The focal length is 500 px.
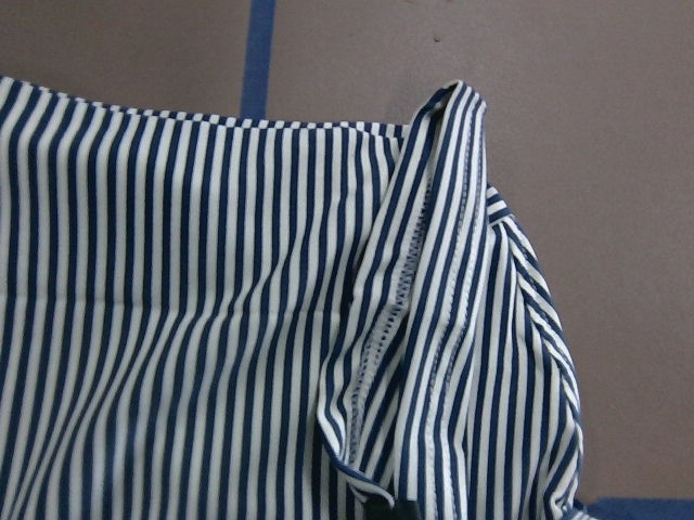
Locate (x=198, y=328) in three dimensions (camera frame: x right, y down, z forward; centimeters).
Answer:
(-5.1, 2.4, 17.2)

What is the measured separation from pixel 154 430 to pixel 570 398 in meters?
0.144

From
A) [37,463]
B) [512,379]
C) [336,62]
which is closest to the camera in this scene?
[37,463]

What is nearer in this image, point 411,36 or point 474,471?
point 474,471

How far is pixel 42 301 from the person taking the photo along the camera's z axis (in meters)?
0.169

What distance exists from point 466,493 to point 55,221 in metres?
0.169

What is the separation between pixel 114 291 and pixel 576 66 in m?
0.211

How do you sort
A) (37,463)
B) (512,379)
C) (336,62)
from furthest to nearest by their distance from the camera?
(336,62)
(512,379)
(37,463)

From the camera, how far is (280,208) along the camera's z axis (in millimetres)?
183

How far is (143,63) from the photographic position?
0.637ft

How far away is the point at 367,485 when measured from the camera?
16.1 cm

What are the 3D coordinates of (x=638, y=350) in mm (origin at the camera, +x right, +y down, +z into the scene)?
(115, 37, 199)

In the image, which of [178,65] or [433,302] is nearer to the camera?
[433,302]

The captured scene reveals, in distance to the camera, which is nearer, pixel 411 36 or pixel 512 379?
pixel 512 379

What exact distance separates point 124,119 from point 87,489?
12.6 centimetres

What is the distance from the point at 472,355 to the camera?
0.182m

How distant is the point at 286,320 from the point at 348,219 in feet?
0.138

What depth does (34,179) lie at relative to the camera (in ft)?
0.556

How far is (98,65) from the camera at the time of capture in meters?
0.191

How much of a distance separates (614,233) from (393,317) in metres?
0.105

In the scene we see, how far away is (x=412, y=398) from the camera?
169 mm

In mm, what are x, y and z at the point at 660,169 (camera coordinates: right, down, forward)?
(135, -39, 217)

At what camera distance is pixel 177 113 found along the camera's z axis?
0.192 m
